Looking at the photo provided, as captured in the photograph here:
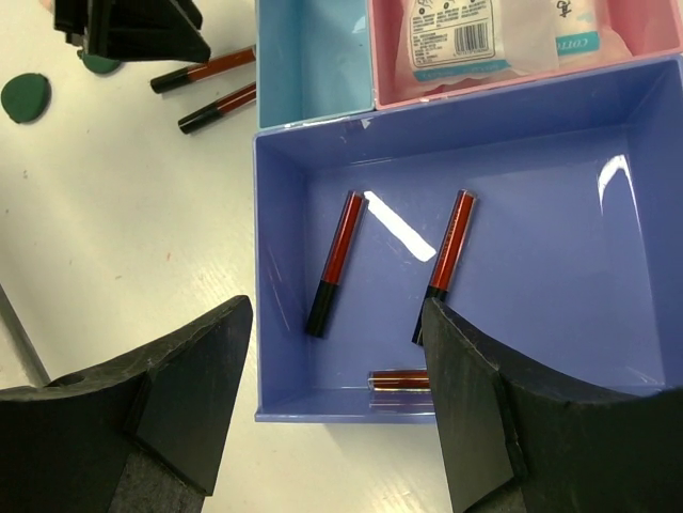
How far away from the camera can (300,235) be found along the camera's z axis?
298mm

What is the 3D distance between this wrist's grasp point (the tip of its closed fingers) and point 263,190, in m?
0.126

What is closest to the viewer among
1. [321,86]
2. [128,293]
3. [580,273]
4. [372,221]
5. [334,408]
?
[334,408]

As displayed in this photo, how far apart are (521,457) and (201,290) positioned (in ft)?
1.001

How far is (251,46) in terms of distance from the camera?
34.9 centimetres

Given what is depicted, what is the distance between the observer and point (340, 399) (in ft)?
0.821

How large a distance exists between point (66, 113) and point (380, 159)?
32.5 centimetres

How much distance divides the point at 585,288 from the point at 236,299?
0.211m

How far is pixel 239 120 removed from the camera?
0.345 meters

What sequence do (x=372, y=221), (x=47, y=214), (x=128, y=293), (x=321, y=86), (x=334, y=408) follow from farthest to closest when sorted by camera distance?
(x=47, y=214) → (x=128, y=293) → (x=321, y=86) → (x=372, y=221) → (x=334, y=408)

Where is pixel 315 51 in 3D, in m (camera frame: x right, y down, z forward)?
(-0.028, -0.159, 0.328)

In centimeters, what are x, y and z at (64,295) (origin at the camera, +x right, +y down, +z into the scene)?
(-25.7, 3.8, 37.2)

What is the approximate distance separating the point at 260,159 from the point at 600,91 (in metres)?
0.190

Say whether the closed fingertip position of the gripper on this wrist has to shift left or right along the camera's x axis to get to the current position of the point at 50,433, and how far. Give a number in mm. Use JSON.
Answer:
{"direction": "left", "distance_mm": 32}

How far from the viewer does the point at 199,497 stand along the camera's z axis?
0.102 m

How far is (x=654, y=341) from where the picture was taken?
23.6 centimetres

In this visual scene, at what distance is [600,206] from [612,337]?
0.257 ft

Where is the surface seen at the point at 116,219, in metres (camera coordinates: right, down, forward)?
(-0.207, -0.030, 0.367)

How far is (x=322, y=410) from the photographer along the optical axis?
222 millimetres

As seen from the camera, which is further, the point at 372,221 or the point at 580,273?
the point at 372,221

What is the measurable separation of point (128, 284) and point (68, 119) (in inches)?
7.28

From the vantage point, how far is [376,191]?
0.971 feet

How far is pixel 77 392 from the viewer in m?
0.063

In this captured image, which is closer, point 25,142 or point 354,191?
point 354,191

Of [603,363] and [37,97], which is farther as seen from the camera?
[37,97]

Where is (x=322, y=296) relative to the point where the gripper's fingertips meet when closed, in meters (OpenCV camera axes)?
(-0.013, 0.010, 0.137)

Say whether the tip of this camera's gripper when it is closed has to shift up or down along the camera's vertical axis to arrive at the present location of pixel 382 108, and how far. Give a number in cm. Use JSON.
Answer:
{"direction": "up", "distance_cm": 9.9}
